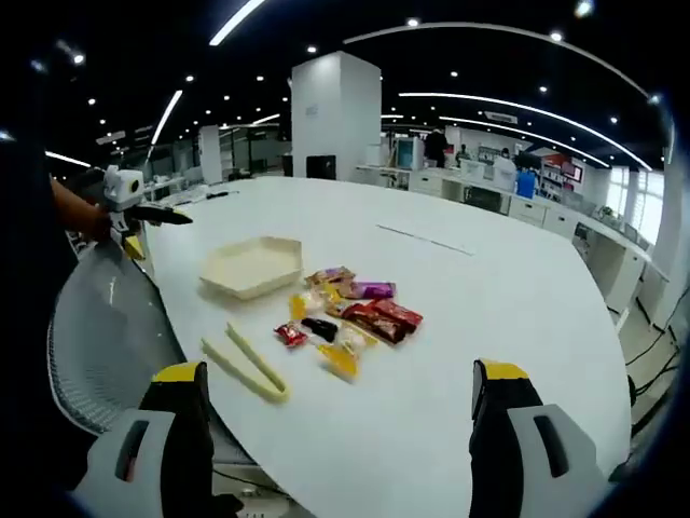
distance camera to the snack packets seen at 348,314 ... 31.2 centimeters.
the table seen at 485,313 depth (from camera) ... 31.2 centimeters.
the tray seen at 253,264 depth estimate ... 44.7 centimeters.
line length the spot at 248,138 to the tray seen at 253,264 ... 626.8 centimeters.
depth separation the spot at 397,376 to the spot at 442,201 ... 79.4 centimeters.
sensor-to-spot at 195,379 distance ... 7.3 centimeters.
